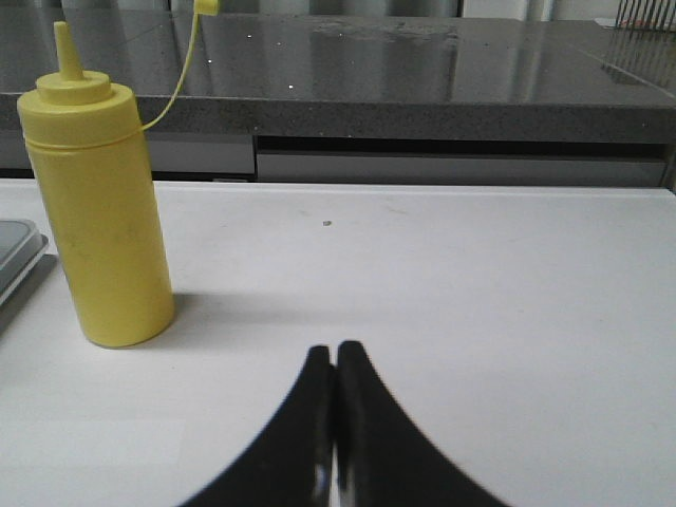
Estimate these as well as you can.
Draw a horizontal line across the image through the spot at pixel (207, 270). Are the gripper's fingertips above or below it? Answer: Below
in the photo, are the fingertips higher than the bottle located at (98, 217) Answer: No
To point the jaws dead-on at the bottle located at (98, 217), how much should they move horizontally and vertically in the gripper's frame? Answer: 138 millimeters left and 20 millimeters down
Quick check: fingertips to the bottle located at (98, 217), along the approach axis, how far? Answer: Approximately 183 millimeters
